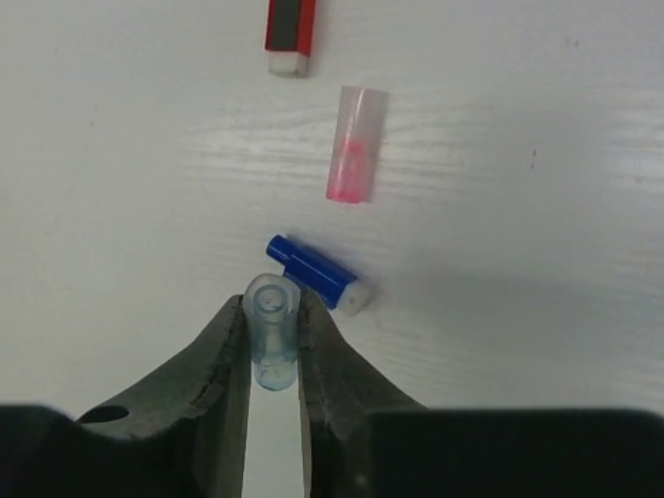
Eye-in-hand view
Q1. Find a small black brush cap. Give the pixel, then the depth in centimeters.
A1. This image doesn't seem to have a small black brush cap in it.

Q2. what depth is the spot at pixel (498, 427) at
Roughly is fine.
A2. Estimated at 3 cm.

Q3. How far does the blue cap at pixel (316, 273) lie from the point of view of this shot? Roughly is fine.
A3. The depth is 19 cm.

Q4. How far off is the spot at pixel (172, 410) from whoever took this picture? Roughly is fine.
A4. Looks like 7 cm.

